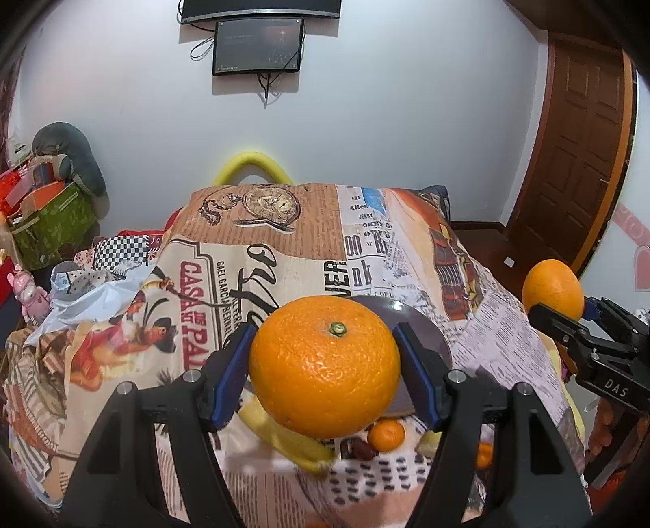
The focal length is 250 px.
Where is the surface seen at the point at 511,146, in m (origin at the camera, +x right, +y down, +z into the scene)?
(1.499, -0.932, 1.426)

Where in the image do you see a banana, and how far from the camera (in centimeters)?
(284,436), 18.9 centimeters

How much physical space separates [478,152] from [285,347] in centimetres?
191.9

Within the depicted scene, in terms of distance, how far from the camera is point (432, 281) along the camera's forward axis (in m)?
0.425

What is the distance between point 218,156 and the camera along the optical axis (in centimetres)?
110.2

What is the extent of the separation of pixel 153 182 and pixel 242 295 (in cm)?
117.8

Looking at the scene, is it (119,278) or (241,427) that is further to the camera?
(119,278)

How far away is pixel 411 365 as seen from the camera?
84mm

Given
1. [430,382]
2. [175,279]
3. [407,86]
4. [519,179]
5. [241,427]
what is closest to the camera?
[430,382]

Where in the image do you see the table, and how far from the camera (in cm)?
(508, 325), 34.5 cm

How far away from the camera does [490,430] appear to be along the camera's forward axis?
20.9cm

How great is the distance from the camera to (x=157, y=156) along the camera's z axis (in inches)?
38.86

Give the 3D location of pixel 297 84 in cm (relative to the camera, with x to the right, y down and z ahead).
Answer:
(-13.3, -85.0, 97.4)

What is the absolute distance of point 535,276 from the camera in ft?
0.461

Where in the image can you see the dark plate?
(423, 333)

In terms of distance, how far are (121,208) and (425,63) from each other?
75.43 inches

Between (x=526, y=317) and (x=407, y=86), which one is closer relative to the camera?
(x=526, y=317)

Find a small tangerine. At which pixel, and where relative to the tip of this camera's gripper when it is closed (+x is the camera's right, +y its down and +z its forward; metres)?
(386, 435), offset (0.061, 0.137, 0.068)

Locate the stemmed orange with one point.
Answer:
(324, 367)

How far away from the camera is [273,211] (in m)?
0.514

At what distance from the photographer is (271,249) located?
1.387 feet

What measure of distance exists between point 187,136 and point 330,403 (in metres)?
1.320
